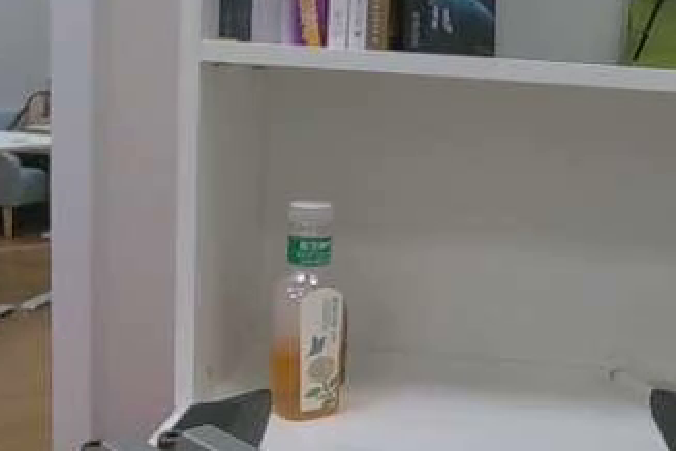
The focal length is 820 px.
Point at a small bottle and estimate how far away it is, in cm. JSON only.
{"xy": [309, 305], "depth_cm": 71.9}
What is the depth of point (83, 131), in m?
0.937
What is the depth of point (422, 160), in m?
0.914
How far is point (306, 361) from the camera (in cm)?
72.7
